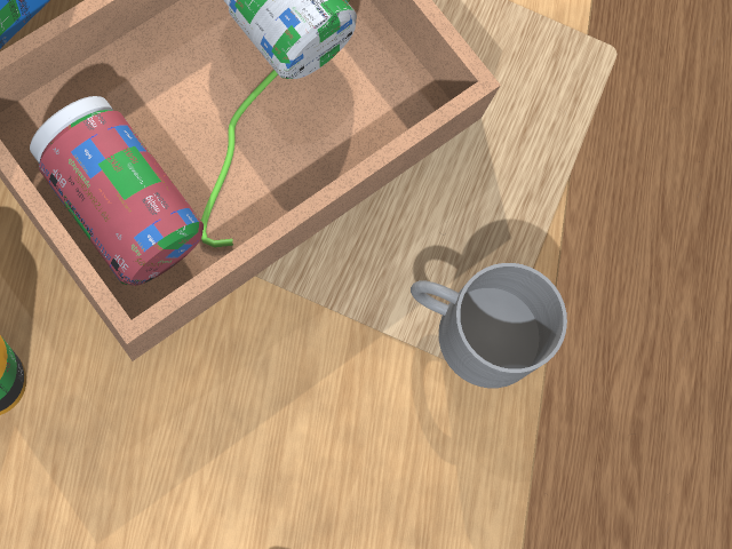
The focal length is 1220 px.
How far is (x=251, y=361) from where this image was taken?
3.362 feet

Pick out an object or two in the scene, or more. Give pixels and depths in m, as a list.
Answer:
- jar (116, 190): 0.957 m
- mug (498, 323): 1.055 m

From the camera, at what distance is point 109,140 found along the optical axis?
96.9 cm

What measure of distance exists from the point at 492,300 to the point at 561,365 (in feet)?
3.091

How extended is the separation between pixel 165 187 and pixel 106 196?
0.157 ft

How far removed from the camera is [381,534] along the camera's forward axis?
100.3cm

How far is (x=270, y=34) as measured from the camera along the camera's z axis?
1.020m

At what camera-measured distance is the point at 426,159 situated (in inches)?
42.85

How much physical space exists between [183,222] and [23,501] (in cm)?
26.0

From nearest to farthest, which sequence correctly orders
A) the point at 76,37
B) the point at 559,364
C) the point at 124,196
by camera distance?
the point at 124,196 → the point at 76,37 → the point at 559,364

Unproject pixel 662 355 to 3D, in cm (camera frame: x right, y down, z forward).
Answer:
(48.2, 13.1, 199.7)

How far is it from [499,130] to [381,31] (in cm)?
14.1

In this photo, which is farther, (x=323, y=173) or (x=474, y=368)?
(x=323, y=173)

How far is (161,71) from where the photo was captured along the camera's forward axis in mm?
1074

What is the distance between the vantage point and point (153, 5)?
1.066m

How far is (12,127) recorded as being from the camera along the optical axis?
1.044m

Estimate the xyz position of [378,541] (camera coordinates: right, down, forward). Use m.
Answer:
(0.010, 0.219, 1.001)
